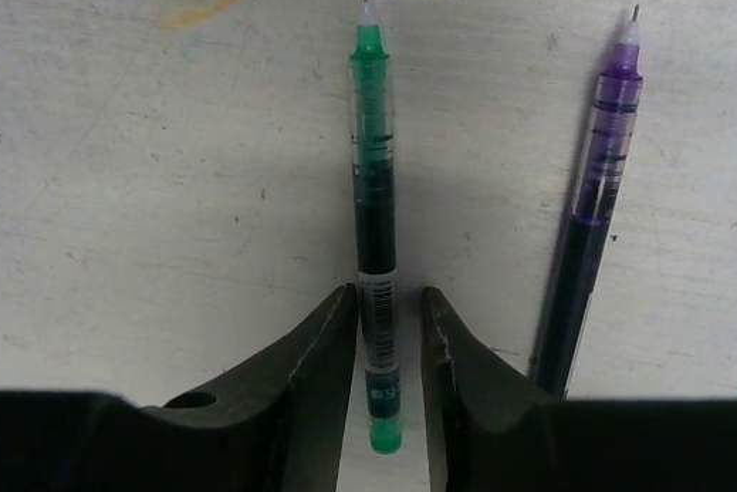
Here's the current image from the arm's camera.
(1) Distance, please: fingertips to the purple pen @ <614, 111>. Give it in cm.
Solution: The gap between the jaw tips and the purple pen @ <614, 111> is about 7.3 centimetres.
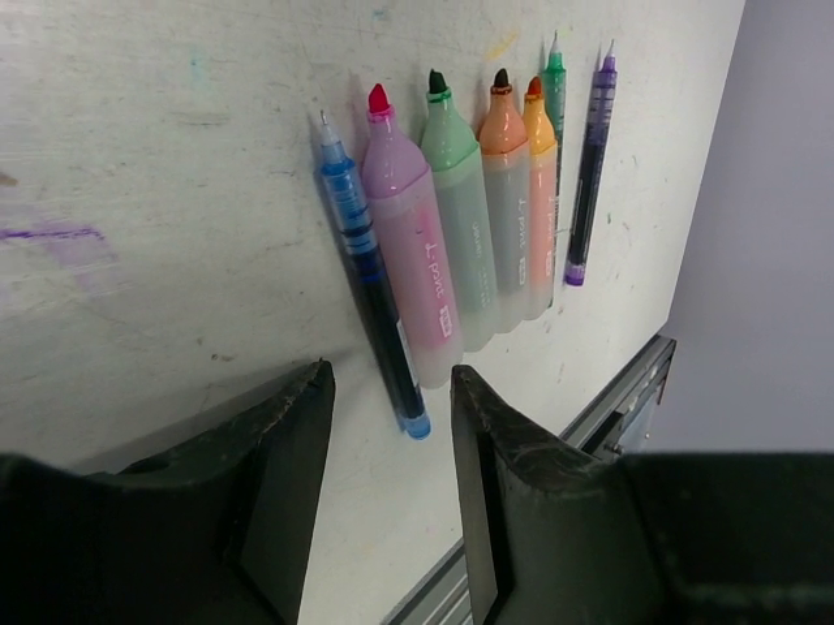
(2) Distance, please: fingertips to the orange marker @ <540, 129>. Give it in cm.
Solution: The gap between the jaw tips and the orange marker @ <540, 129> is about 11.2 centimetres.
